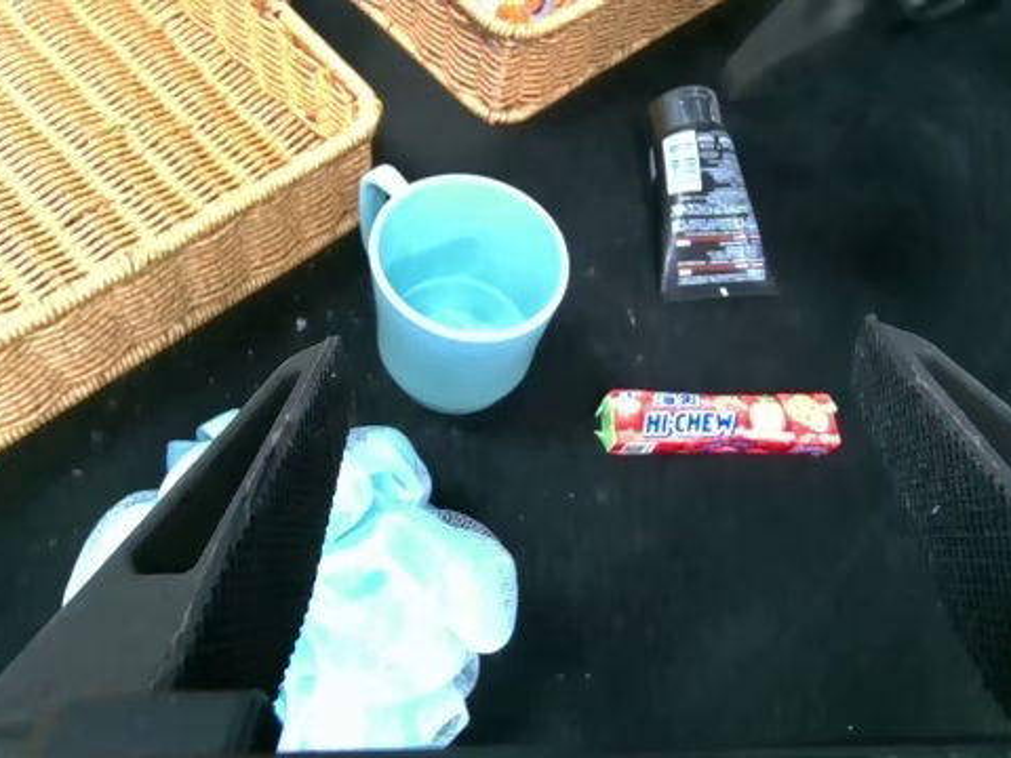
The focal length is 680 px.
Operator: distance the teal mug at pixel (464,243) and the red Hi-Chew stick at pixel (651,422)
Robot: 0.125 m
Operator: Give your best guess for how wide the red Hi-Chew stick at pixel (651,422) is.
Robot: 0.028 m
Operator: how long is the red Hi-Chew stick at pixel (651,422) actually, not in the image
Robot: 0.127 m
